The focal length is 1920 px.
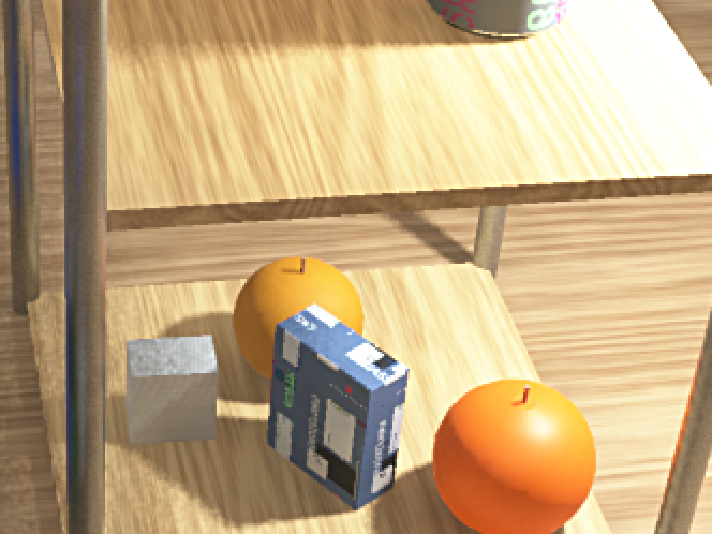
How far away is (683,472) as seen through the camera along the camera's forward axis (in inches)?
35.26

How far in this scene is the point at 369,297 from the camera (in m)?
1.16

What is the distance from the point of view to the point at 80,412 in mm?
788

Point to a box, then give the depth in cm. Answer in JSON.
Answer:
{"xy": [335, 406], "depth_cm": 98.1}

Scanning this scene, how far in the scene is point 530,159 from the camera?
0.79 m

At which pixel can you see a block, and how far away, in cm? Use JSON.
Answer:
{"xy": [170, 389], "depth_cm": 101.3}

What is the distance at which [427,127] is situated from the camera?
807mm
